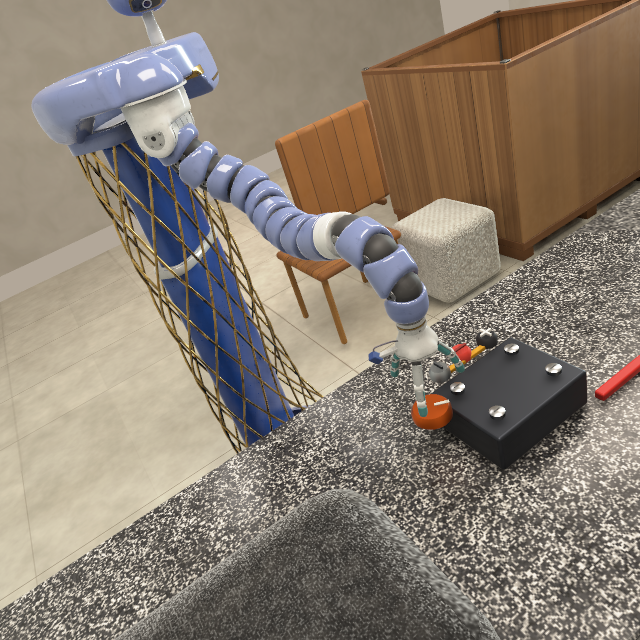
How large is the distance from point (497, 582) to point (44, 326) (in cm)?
468.2

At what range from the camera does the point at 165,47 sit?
4.603ft

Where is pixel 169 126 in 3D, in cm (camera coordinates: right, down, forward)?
(-36.9, -47.4, 132.9)

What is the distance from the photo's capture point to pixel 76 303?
498.3 centimetres

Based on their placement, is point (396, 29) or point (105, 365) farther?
point (396, 29)

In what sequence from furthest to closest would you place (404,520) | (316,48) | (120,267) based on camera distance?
(316,48) > (120,267) > (404,520)

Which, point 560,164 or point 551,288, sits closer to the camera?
point 551,288

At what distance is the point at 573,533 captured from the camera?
1018 mm

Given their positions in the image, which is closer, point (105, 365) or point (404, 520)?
point (404, 520)

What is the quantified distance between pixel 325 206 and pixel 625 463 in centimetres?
197.7

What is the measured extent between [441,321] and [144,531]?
3.348 feet

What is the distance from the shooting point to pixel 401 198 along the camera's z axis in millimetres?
4181

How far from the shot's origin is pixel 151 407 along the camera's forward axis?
3275 millimetres

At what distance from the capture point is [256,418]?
2.092 m

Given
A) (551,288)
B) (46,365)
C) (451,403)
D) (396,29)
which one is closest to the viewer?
(451,403)

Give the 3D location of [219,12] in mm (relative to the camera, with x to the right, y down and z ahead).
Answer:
(-1224, -3744, 6601)

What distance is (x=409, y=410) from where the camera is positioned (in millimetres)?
1406

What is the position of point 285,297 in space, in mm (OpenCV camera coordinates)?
(-250, -163, 3930)

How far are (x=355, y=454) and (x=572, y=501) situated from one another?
0.490m

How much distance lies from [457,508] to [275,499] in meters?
0.425

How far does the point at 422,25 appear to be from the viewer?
810.3 cm

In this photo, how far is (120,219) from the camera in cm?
159.2

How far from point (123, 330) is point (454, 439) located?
3501 mm
